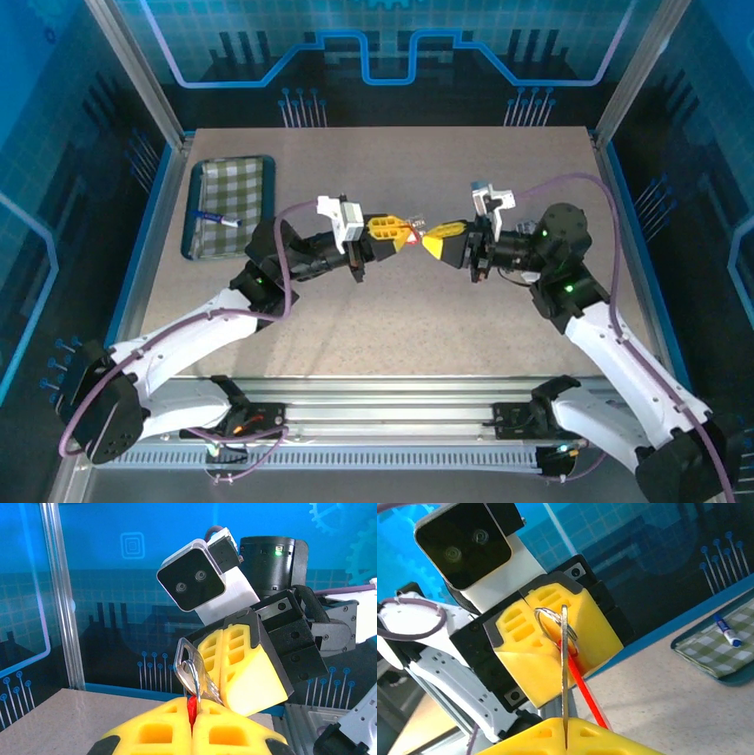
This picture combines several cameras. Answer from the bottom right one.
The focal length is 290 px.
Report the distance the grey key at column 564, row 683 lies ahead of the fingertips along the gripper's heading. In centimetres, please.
The grey key at column 564, row 683 is 0.9 centimetres ahead.
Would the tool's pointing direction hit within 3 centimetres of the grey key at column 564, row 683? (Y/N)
Y
